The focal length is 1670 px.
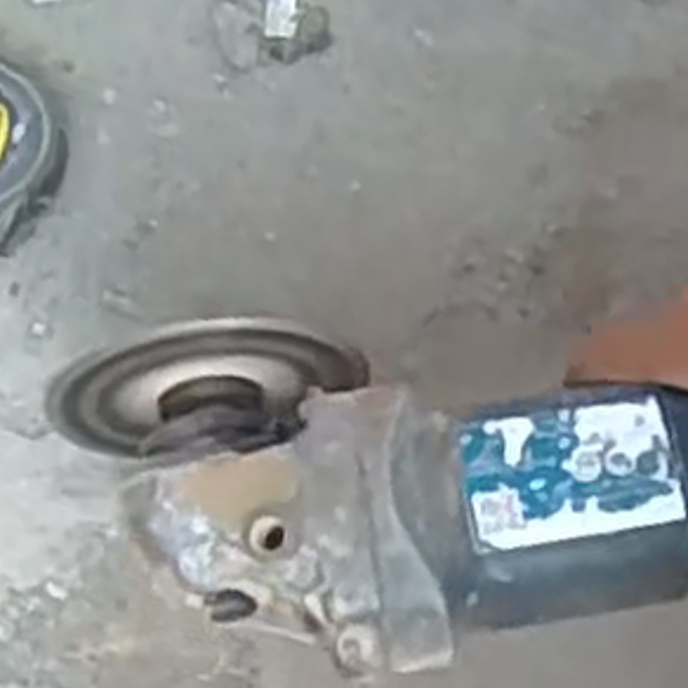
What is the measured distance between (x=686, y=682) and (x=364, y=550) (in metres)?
0.244

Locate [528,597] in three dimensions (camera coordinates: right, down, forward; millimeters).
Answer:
(50, 68, 454)

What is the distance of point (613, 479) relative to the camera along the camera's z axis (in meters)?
0.451

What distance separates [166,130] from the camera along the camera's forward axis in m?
0.669

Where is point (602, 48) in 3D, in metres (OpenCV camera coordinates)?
(0.106, -0.122, 0.683)

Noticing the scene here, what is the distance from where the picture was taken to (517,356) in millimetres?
650

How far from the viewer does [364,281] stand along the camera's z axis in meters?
0.655

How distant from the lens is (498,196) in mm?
670

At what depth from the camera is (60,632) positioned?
24.90 inches

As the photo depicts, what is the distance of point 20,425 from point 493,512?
0.804 feet

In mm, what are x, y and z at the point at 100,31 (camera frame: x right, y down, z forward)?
(-100, -128, 678)

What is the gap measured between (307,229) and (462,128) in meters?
0.079

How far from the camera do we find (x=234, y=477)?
0.454 metres

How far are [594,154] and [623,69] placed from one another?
0.039m

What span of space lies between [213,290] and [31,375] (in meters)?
0.076

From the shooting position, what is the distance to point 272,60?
678mm

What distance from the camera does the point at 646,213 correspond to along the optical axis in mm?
669
